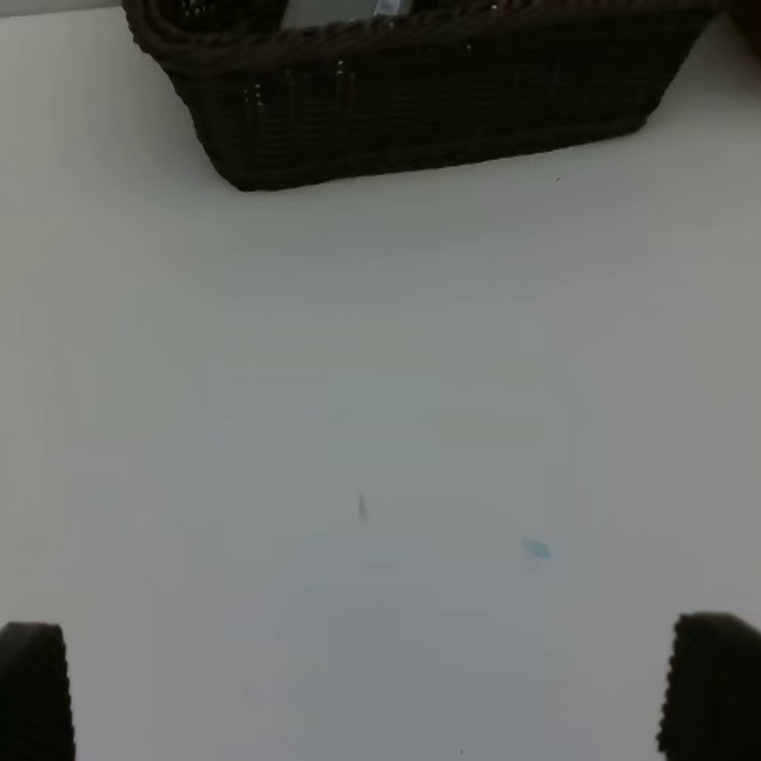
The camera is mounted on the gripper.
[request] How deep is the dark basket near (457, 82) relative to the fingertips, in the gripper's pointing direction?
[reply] 0.430 m ahead.
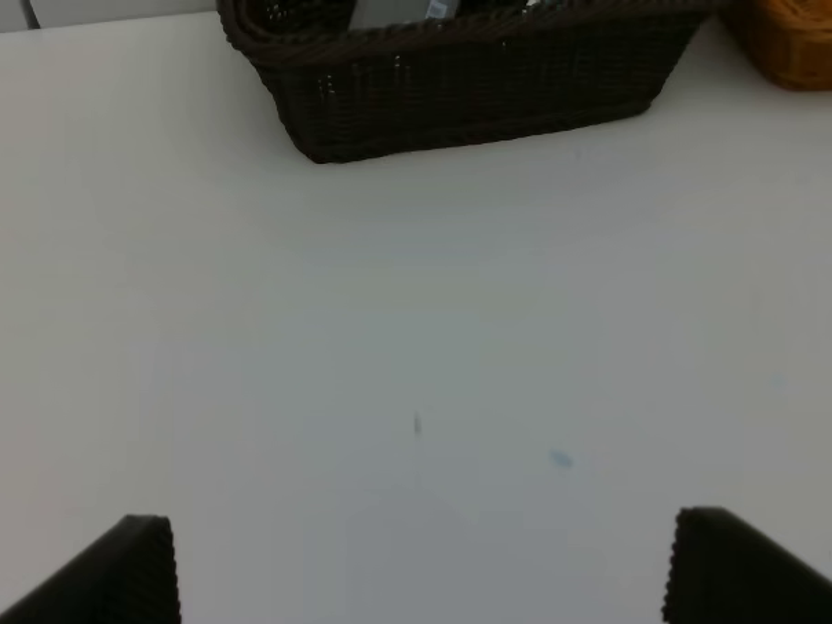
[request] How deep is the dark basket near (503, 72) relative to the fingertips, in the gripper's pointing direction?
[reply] 0.431 m ahead.
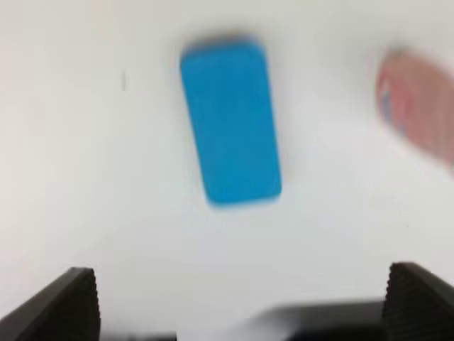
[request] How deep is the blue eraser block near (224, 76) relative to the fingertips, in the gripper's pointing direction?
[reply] 0.155 m ahead.
